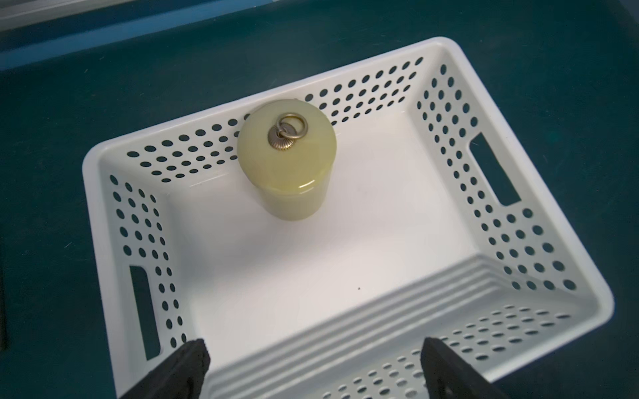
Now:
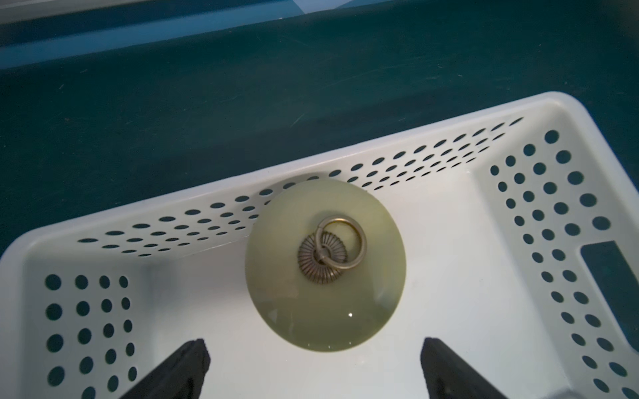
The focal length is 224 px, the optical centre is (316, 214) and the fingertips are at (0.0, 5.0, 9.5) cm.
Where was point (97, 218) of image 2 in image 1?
[139, 134]
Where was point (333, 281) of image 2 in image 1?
[290, 148]
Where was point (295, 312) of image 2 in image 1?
[269, 168]
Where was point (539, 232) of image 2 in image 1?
[448, 142]
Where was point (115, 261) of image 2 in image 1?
[148, 181]
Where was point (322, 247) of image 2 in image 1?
[282, 129]
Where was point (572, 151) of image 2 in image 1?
[454, 76]
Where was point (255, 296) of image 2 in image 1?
[246, 166]
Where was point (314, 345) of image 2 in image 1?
[284, 186]
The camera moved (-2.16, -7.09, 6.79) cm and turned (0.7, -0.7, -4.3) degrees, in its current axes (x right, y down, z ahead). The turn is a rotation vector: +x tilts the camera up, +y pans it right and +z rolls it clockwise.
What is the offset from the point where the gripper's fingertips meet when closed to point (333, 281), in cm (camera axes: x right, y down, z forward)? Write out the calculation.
In image 1: (290, 148)
Lens distortion: small, but non-square pixels can throw off triangulation
Depth: about 9.5 cm
Right of the camera: about 0.7 cm
Down from the camera: about 2.6 cm
Offset = (right, down, depth) - fingertips = (0.7, 2.6, 9.5) - (0.0, 5.0, 9.5) = (0.7, -2.4, 0.0) cm
Between the fingers? no
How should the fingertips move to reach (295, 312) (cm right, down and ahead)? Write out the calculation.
In image 1: (269, 168)
Lens distortion: small
Without the rotation = (269, 168) rotated by (-0.7, 0.7, 4.3) degrees = (275, 168)
Disparity in y = 168 - 312 = -144 px
Pixels from centre = 168 - 214 = -46 px
Depth = (focal length * move down - pixels from centre * move ahead) / disparity = (224 * (-7.09) - (-46) * 6.79) / (-144) = (-1588.16 - (-312.34)) / (-144) = -1275.82 / (-144) = 8.9 cm
Right of the camera: about -0.8 cm
Down from the camera: about 3.6 cm
Offset = (right, down, depth) - fingertips = (-0.8, 3.6, 8.9) - (0.0, 5.0, 9.5) = (-0.8, -1.4, -0.6) cm
Between the fingers? maybe
